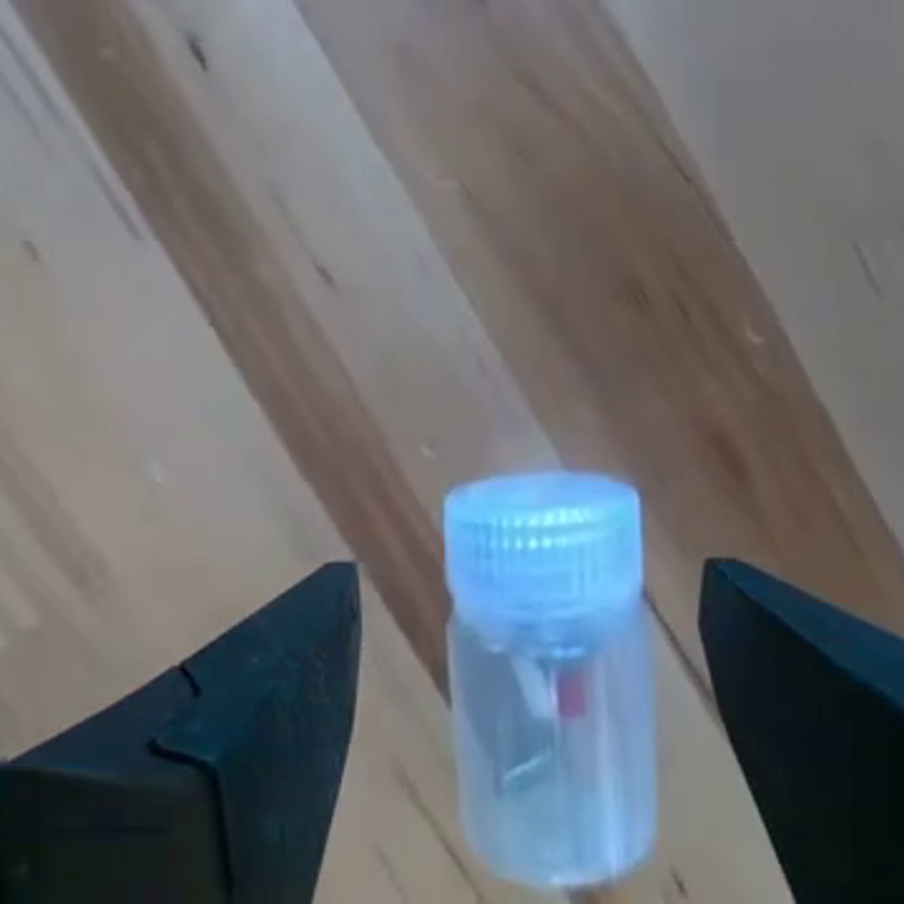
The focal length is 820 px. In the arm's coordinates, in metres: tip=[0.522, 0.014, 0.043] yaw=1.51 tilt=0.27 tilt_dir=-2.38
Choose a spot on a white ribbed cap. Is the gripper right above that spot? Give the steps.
White ribbed cap: at (543, 543)
Spot straight below the gripper: (549, 566)
Error right in the image ≈ -0.001 m
Error up in the image ≈ 0.003 m
Image right, in the arm's axes = (cos(yaw), sin(yaw)) = (cos(1.51), sin(1.51)) = (0.061, 0.998)
Image up, in the arm's axes = (-sin(yaw), cos(yaw)) = (-0.998, 0.061)
Move = error right × image right + error up × image up = -0.001 × (0.061, 0.998) + 0.003 × (-0.998, 0.061) = (-0.003, -0.001) m
Goal = tip + move = (0.522, 0.014) + (-0.003, -0.001) = (0.519, 0.013) m
Distance to move = √((-0.003)² + (-0.001)²) = 0.003 m
Lined up (within 0.02 m)? 0.003 < 0.02, so yes
